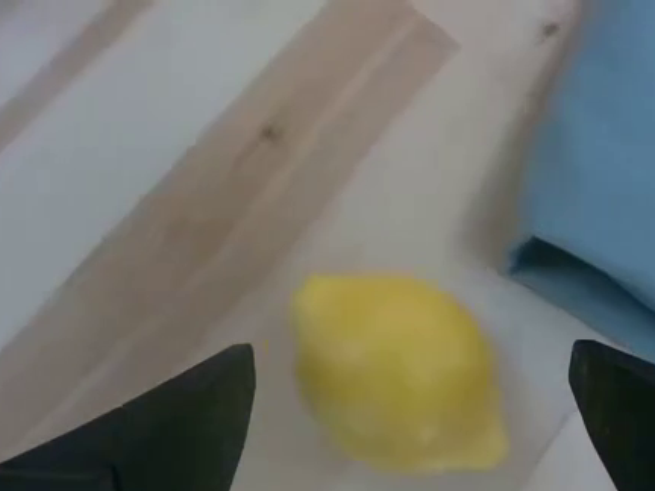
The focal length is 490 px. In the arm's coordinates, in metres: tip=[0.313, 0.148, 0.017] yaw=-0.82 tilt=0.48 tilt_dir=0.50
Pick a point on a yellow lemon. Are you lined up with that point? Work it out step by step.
Yellow lemon: at (401, 372)
Going straight down, the gripper lands at: (404, 355)
Error right in the image ≈ -0.001 m
Error up in the image ≈ -0.004 m
Image right, in the arm's axes = (cos(yaw), sin(yaw)) = (cos(-0.82), sin(-0.82)) = (0.682, -0.731)
Image up, in the arm's axes = (-sin(yaw), cos(yaw)) = (0.731, 0.682)
Move = error right × image right + error up × image up = -0.001 × (0.682, -0.731) + (-0.004) × (0.731, 0.682) = (-0.004, -0.002) m
Target = tip + move = (0.313, 0.148) + (-0.004, -0.002) = (0.309, 0.146) m
Distance to move = √((-0.004)² + (-0.002)²) = 0.004 m
Lined up (within 0.02 m)? 0.004 < 0.02, so yes
